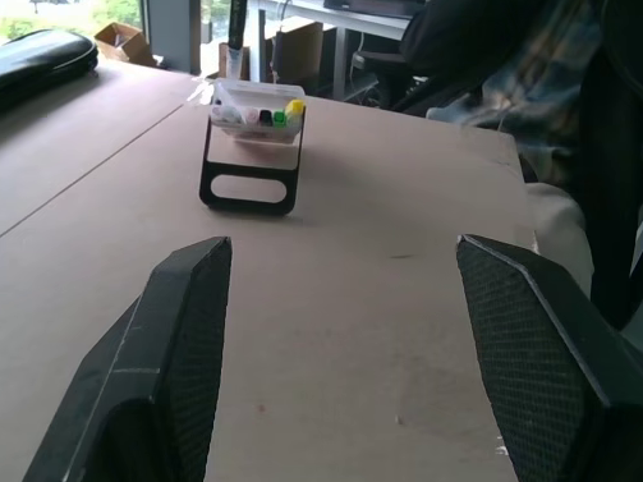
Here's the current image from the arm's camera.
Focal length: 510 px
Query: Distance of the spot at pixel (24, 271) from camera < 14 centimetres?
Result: No.
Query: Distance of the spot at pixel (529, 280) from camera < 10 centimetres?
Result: Yes.
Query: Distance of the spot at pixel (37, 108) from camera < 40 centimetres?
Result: No.
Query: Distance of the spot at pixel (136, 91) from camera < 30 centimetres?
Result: No.
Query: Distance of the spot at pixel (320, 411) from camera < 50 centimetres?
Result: Yes.
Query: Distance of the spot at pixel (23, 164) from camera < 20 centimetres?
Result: No.
